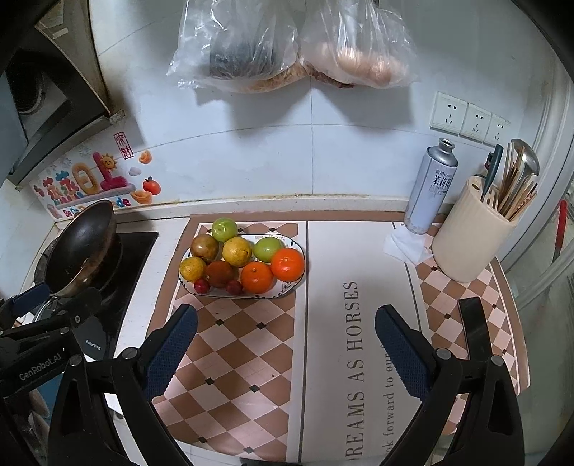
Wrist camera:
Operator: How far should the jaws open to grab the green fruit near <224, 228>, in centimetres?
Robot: Roughly 6 centimetres
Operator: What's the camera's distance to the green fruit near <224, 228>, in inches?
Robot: Roughly 18 inches
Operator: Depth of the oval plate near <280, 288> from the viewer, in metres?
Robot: Roughly 0.43 metres
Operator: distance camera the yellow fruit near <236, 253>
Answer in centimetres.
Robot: Roughly 44 centimetres
